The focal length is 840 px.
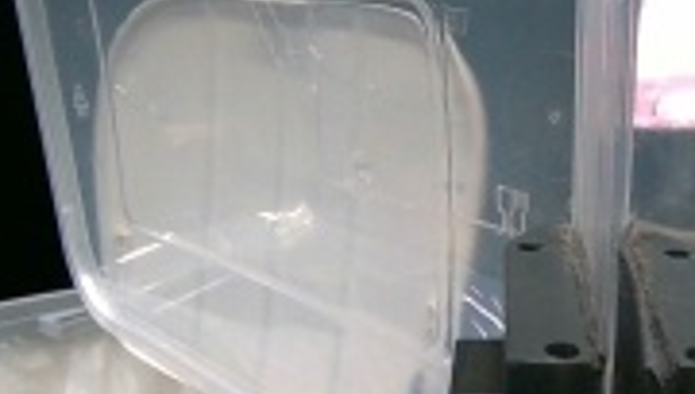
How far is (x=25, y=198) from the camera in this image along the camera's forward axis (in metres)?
1.320

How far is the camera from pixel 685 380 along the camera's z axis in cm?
7.1

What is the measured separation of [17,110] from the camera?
4.223ft

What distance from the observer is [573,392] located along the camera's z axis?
0.076 meters

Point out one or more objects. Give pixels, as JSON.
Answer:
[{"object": "tub", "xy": [291, 113]}]
